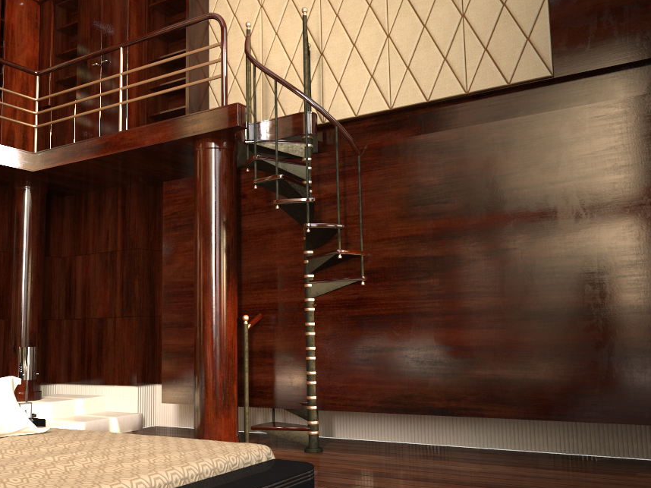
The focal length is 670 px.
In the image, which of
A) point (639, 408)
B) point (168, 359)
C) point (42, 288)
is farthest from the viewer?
point (42, 288)

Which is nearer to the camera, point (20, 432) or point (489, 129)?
point (20, 432)

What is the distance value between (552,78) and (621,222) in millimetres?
1337

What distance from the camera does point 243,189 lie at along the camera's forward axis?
5098 mm

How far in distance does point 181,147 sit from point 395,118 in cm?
165

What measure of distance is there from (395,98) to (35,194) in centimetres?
329

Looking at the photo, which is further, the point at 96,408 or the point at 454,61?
the point at 96,408

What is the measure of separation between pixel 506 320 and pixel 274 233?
180 cm

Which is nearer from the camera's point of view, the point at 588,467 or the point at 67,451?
the point at 67,451

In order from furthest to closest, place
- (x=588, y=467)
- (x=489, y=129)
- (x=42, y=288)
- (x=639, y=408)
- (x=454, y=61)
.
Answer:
(x=42, y=288)
(x=454, y=61)
(x=489, y=129)
(x=588, y=467)
(x=639, y=408)

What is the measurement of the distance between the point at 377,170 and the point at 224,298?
54.4 inches

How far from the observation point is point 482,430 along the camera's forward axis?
4564 millimetres

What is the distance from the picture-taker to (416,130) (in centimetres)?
514

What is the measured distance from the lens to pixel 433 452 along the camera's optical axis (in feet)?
14.5

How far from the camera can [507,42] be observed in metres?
4.73

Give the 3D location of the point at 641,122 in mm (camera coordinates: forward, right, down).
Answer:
(3704, 1736, -667)

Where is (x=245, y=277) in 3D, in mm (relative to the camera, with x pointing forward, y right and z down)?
(5009, -597, 249)

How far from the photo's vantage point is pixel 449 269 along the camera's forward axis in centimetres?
419

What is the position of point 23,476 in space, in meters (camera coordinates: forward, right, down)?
(2.01, -0.91, 0.70)

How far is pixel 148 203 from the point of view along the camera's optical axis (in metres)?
6.22

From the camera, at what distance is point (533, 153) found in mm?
3995

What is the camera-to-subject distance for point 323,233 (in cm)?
447

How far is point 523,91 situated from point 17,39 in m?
4.84
